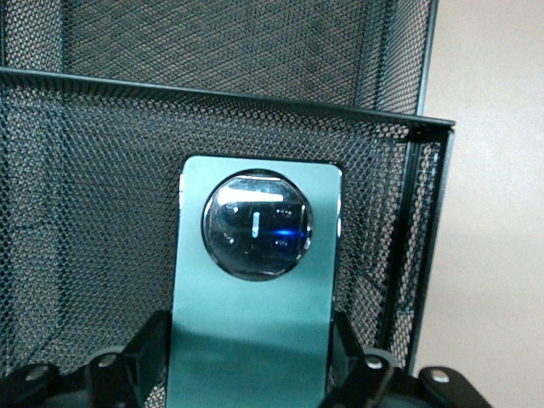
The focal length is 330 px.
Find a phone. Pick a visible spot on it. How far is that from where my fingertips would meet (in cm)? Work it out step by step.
Where the fingertips would meet: at (252, 325), depth ≈ 16.4 cm
Phone: at (259, 220), depth ≈ 13.8 cm
Ahead = object depth - fingertip depth = 13.8 - 16.4 = -2.6 cm
Right of the fingertips ≈ 0.5 cm
Down from the fingertips ≈ -5.3 cm
Straight-line distance = √(ahead² + right² + down²) = √((-2.6)² + 0.5² + (-5.3)²) = 5.9 cm
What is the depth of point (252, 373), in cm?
14.1
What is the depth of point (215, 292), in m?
0.140
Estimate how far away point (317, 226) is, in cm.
13.9
